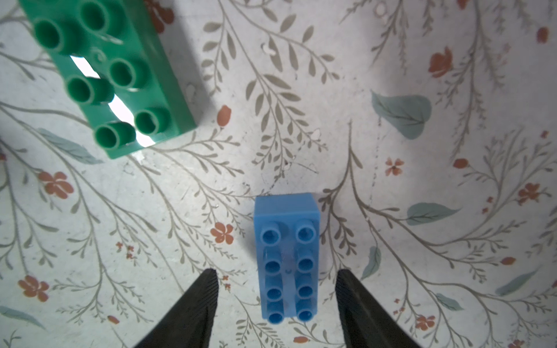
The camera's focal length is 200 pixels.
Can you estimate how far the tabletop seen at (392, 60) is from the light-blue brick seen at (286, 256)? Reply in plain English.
About 0.100 metres apart.
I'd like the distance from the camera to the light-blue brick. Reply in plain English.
That's 0.096 metres.
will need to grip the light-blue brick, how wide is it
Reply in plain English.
Looks like 0.031 metres.
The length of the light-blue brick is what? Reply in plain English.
0.063 metres, roughly.
